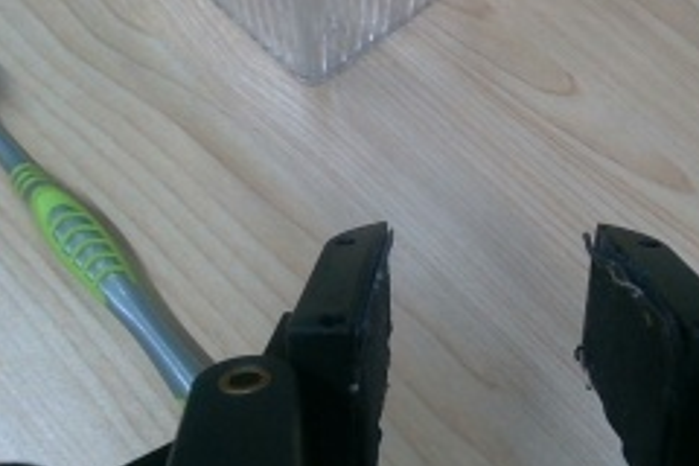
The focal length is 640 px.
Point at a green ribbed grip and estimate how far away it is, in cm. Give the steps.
Location: (83, 243)
Endpoints: (50, 243), (89, 213)
Span in the image = √((89 − 50)² + (243 − 213)²) = 49 px
Actual span ≈ 1.2 cm
Depth = focal length × actual span / span in the image = 640 × 1.2 / 49 = 15.7 cm
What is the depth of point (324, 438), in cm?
7.7
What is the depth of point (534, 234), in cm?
19.4
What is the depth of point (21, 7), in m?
0.20
